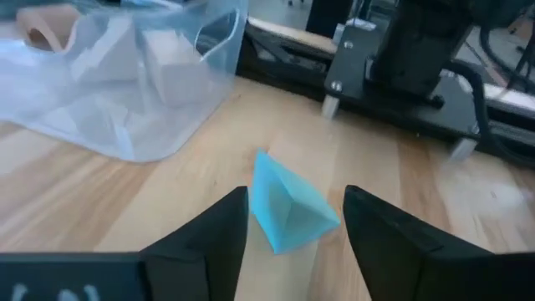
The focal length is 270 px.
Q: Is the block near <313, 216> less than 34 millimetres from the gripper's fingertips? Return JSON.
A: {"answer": true}
